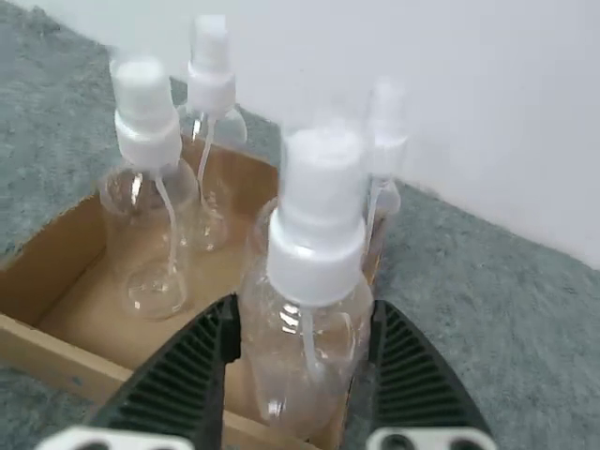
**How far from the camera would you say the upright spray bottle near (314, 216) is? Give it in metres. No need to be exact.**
roughly 0.09 metres

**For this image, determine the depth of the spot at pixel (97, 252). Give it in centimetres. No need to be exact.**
roughly 25 centimetres

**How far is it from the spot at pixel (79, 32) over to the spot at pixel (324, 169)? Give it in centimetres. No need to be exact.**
roughly 45 centimetres

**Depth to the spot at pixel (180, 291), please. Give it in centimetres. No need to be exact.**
roughly 25 centimetres

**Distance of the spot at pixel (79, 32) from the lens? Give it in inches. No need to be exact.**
roughly 16 inches

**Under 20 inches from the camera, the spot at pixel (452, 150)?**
yep

